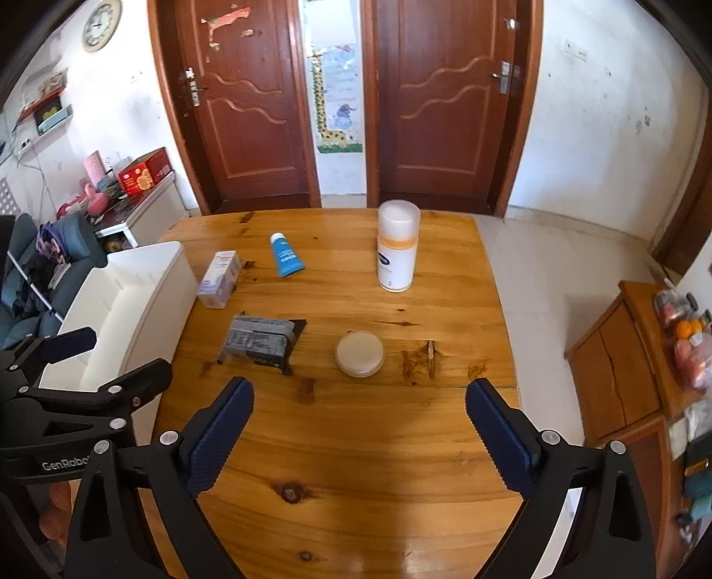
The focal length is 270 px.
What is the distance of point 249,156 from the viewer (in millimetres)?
1552

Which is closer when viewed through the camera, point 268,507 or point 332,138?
point 268,507

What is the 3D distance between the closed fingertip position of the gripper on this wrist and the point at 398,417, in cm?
15.3

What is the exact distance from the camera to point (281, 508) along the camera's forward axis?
0.200m

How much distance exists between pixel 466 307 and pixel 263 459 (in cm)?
29.8

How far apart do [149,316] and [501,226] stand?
1.777 metres

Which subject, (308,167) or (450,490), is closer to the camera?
(450,490)

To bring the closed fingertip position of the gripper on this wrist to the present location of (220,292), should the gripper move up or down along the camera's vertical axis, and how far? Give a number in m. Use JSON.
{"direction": "up", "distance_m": 0.052}

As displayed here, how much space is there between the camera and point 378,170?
4.791 ft

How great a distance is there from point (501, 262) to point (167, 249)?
1.460 metres

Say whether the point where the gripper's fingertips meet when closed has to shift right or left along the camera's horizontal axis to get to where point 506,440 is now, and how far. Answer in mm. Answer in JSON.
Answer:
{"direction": "right", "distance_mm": 45}

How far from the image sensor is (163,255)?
1.098 feet

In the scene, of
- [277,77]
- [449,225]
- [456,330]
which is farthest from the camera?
[277,77]

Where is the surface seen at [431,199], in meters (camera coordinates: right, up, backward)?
(0.475, 0.701, -1.694)

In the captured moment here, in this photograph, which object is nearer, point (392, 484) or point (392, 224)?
point (392, 484)

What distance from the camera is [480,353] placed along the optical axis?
29.3cm

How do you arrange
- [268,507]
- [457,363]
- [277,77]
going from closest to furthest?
[268,507]
[457,363]
[277,77]

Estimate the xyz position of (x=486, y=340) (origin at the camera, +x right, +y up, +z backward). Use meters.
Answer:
(0.151, -0.044, -0.303)

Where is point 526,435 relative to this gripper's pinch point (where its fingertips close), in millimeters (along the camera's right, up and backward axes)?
(49, -4, 64)

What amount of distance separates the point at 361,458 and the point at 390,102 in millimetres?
1643

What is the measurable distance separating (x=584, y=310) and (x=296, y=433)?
153.9 centimetres

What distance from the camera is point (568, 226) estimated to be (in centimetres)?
150.6

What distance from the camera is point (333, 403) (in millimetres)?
269

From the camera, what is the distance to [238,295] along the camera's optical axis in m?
0.363

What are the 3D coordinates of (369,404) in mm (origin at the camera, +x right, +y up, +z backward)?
(9, -102, -266)

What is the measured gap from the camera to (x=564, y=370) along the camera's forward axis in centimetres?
92.9

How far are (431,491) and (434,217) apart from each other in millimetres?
415
